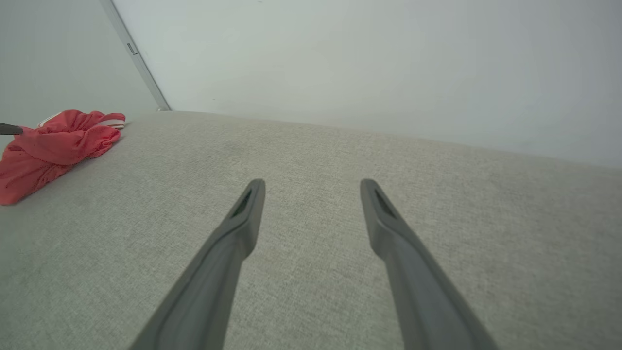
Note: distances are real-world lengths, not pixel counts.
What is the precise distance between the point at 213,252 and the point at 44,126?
1.469ft

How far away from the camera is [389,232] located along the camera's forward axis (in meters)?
0.08

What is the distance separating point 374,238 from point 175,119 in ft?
1.63

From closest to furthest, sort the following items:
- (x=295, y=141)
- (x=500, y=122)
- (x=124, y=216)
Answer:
1. (x=124, y=216)
2. (x=295, y=141)
3. (x=500, y=122)

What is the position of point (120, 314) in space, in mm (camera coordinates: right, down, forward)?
(-135, 102, 162)

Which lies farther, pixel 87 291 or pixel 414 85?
pixel 414 85

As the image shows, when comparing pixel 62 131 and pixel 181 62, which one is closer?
pixel 62 131

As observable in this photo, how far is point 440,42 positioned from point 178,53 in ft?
2.27

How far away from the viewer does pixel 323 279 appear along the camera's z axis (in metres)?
0.16

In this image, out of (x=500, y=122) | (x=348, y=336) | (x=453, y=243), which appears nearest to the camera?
(x=348, y=336)

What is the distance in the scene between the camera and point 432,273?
0.212 ft

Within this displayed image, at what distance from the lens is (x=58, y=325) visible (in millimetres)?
162

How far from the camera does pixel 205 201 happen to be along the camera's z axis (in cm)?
24.1

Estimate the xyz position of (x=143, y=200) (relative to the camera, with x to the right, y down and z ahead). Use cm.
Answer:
(-18.2, 3.1, 25.6)

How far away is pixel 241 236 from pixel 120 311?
162 millimetres

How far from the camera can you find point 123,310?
0.538ft

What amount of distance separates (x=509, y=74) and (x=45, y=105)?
1.06 meters

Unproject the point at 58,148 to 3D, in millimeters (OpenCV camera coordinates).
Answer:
(-351, -33, 314)

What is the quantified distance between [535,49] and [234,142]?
45.0 cm

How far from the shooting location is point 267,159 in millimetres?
287

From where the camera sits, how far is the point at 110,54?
71.2cm

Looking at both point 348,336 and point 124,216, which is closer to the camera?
point 348,336

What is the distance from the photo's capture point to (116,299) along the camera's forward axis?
6.75 inches
